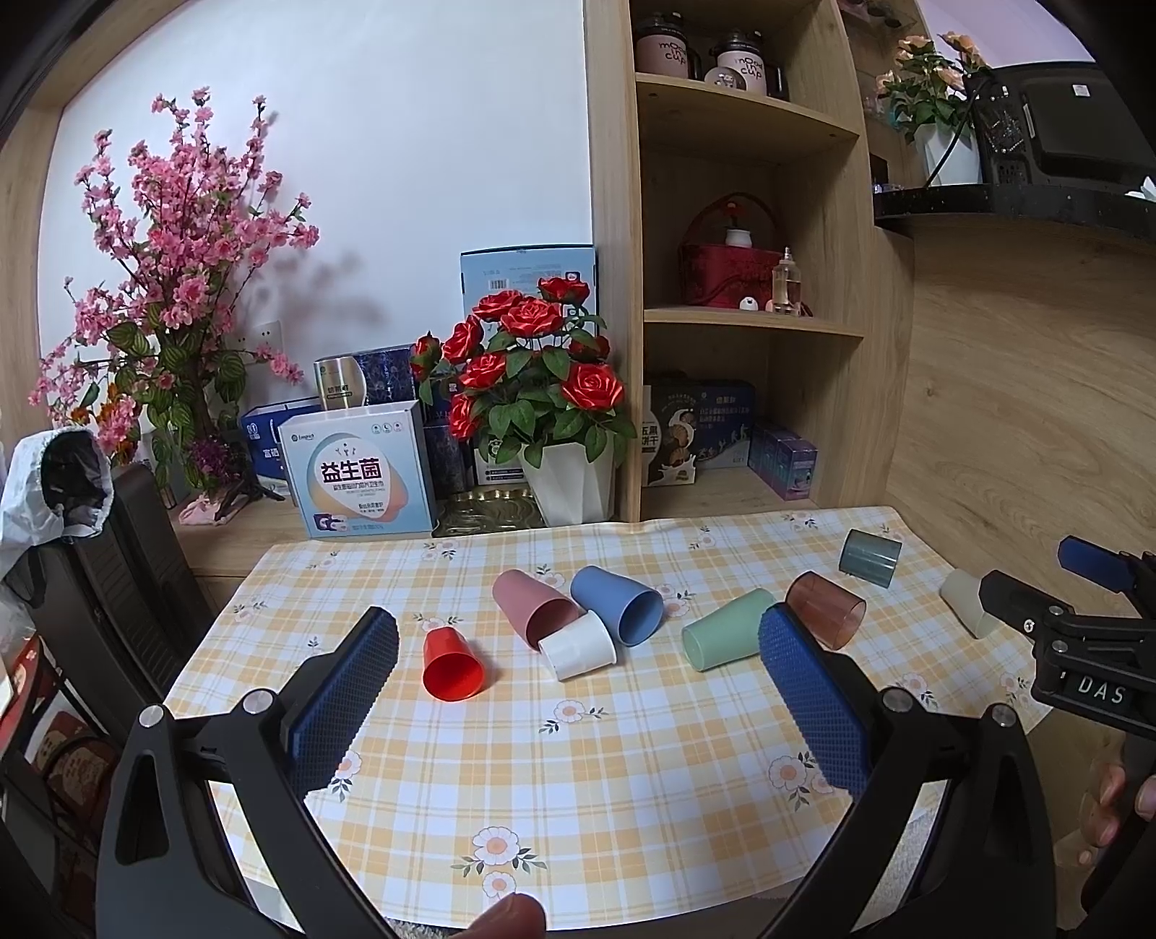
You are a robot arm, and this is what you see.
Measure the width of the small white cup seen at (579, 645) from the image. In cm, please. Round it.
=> 7 cm
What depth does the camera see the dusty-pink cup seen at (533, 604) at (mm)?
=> 471 mm
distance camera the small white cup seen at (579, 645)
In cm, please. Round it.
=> 43 cm
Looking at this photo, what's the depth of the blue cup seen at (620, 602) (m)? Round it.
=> 0.47 m
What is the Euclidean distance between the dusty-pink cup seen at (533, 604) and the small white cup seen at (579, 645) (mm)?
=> 70 mm
